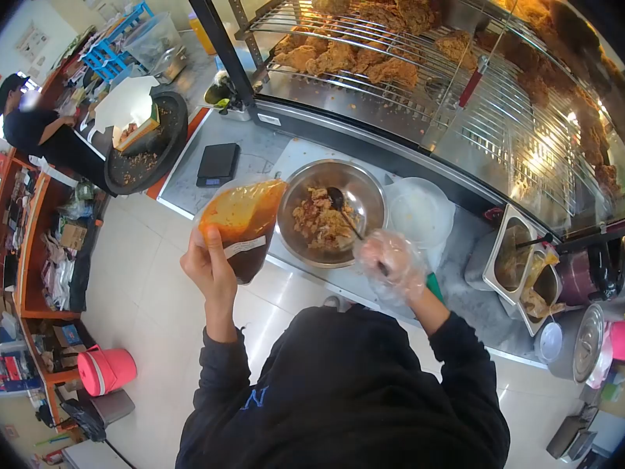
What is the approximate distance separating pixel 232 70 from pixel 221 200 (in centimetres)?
34.4

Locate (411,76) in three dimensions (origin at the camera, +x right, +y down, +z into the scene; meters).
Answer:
(0.190, -0.304, 0.362)

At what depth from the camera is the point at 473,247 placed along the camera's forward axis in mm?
473

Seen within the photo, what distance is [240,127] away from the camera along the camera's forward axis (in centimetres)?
62.5

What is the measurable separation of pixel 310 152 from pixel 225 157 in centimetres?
22.4

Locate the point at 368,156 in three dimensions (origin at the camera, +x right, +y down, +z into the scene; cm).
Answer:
(13.1, -18.0, 53.1)

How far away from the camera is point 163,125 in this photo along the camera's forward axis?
603 mm

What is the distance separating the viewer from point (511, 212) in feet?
1.195

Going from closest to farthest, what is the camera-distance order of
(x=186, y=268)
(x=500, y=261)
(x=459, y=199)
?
1. (x=186, y=268)
2. (x=500, y=261)
3. (x=459, y=199)

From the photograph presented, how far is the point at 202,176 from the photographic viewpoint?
58.5 centimetres

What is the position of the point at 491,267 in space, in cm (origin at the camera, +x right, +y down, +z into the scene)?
(31.7, 5.9, 34.0)

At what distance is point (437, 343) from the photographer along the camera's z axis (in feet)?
1.139

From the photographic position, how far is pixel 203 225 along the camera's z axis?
0.748ft

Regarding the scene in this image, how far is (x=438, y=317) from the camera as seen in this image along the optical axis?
0.341 metres

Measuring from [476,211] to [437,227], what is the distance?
0.145 m

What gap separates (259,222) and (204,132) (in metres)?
0.528

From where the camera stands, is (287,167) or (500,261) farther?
(287,167)

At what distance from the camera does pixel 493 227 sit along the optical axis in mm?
439

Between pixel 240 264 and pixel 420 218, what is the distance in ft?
1.279

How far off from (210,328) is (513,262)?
0.525 metres

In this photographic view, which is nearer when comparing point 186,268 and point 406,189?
point 186,268

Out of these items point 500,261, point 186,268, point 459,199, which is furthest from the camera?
point 459,199

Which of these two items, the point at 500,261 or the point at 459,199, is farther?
the point at 459,199
